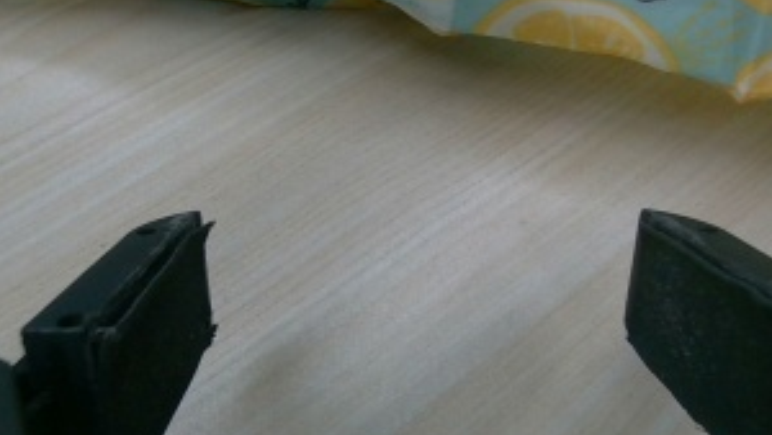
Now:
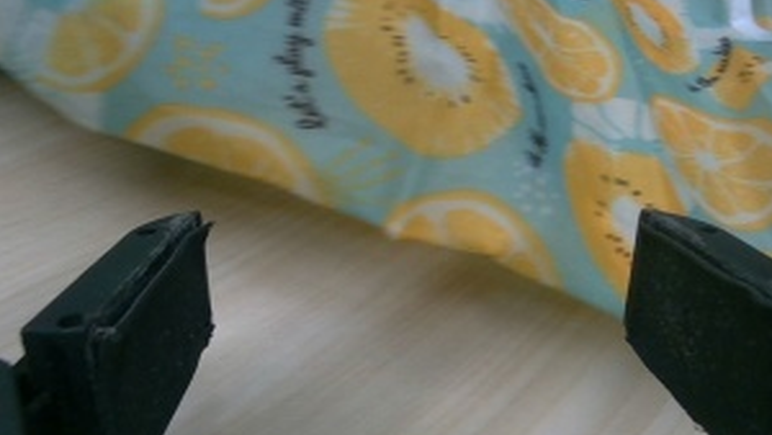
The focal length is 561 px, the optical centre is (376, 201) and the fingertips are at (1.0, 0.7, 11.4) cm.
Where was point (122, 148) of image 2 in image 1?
[448, 53]
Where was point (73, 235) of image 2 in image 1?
[415, 133]
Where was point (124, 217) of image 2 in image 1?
[452, 115]
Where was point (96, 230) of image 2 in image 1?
[434, 128]
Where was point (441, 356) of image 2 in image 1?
out of view
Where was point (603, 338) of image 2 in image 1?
out of view
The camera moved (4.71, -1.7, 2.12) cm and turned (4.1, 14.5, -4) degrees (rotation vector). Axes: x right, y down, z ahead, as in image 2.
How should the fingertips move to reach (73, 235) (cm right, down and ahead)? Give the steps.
Same point in image 1: (415, 133)
Lens distortion: small
Corrected for the turn = (415, 133) rotated by (-4.1, -14.5, 4) degrees = (275, 171)
Disparity in x = 275 - 73 = 202 px
Pixels from centre = 275 - 376 = -101 px
Depth = (focal length × move right - pixels from centre × move ahead) / disparity = (561 × 4.71 - (-101) × 2.12) / 202 = (2642.31 - (-214.12)) / 202 = 2856.43 / 202 = 14.1 cm
Right of the camera = (x - centre x) × depth / focal length = (73 - 376) × 14.1 / 561 = -7.6 cm
Down from the camera = (y - centre y) × depth / focal length = (235 - 201) × 14.1 / 561 = 0.9 cm
Offset = (right, down, depth) - fingertips = (-7.6, 0.9, 14.1) - (1.0, 0.7, 11.4) = (-8.6, 0.2, 2.7) cm
Between the fingers? no
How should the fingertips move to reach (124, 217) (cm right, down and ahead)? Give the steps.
Same point in image 1: (452, 115)
Lens distortion: small
Corrected for the turn = (452, 115) rotated by (-4.1, -14.5, 4) degrees = (314, 157)
Disparity in x = 314 - 124 = 190 px
Pixels from centre = 314 - 376 = -62 px
Depth = (focal length × move right - pixels from centre × move ahead) / disparity = (561 × 4.71 - (-62) × 2.12) / 190 = (2642.31 - (-131.44)) / 190 = 2773.75 / 190 = 14.6 cm
Right of the camera = (x - centre x) × depth / focal length = (124 - 376) × 14.6 / 561 = -6.6 cm
Down from the camera = (y - centre y) × depth / focal length = (217 - 201) × 14.6 / 561 = 0.4 cm
Offset = (right, down, depth) - fingertips = (-6.6, 0.4, 14.6) - (1.0, 0.7, 11.4) = (-7.6, -0.3, 3.2) cm
Between the fingers? no
